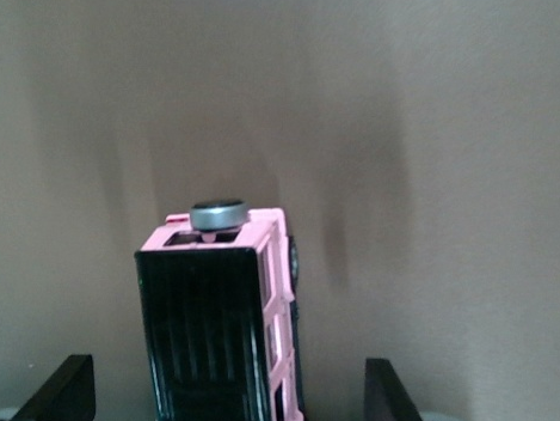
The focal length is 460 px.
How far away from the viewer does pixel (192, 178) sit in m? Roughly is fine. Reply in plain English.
The camera is separated from pixel (192, 178) by 0.20 m.
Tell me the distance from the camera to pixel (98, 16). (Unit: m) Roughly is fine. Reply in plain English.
The scene depth at pixel (98, 16) is 0.20 m.
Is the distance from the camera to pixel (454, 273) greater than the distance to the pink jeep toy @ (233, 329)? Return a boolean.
True
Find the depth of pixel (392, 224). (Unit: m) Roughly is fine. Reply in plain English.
Pixel (392, 224) lies at roughly 0.19 m from the camera.
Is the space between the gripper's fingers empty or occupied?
Occupied
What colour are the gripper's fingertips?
Black
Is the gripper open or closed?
It is open
